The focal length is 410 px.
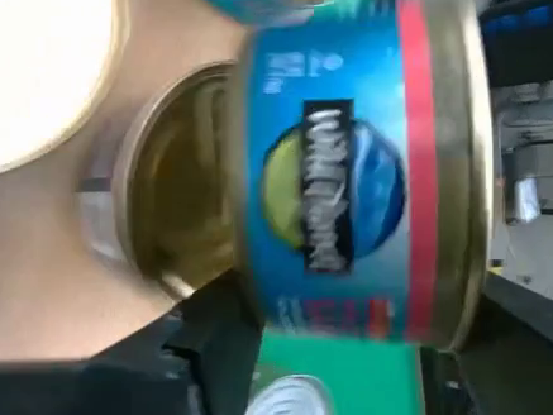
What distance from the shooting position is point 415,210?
0.233 feet

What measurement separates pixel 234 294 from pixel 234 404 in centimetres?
2.0

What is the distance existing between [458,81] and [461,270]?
0.111ft

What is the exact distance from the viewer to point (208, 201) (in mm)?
122

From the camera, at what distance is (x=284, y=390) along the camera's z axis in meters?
0.226

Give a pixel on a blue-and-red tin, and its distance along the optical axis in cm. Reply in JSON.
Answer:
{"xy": [351, 166], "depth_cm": 7.2}

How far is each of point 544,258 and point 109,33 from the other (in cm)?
363.5

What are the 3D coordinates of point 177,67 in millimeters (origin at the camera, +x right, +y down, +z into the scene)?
(-37, -53, 160)

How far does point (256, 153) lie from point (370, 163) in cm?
2.1

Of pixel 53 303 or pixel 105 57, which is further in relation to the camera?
pixel 53 303

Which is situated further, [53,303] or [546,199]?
[546,199]

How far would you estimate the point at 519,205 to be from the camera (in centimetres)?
248.9

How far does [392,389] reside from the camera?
35.6 cm

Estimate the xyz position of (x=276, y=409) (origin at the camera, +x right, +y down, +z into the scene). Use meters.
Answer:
(0.000, 0.109, 0.223)

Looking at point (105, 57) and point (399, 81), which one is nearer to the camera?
point (399, 81)

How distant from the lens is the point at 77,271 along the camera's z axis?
14.2 centimetres

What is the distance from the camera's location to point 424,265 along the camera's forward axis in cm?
7.4

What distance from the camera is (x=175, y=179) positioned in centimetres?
11.6
